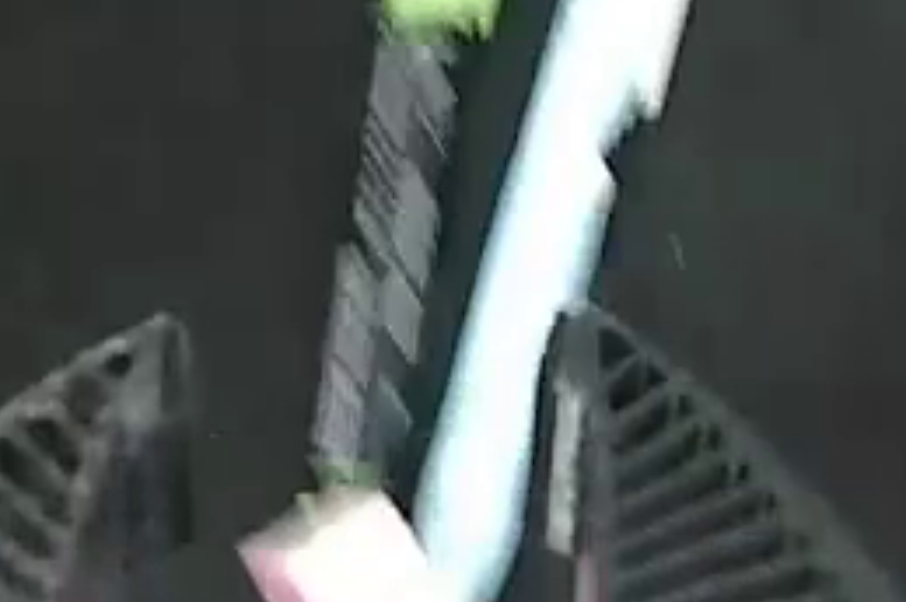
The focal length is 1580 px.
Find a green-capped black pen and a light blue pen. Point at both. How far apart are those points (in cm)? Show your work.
Green-capped black pen: pixel (407, 103), depth ≈ 23.4 cm
Light blue pen: pixel (589, 138), depth ≈ 23.5 cm
Difference in the image plane ≈ 2.8 cm
Depth difference = 23.5 − 23.4 = 0.1 cm
Straight-line distance = √(difference in the image plane² + depth difference²) = √(2.8² + 0.1²) = 2.8 cm
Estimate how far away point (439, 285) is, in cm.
22.8
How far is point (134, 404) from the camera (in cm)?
12.0
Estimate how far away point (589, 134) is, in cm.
23.5
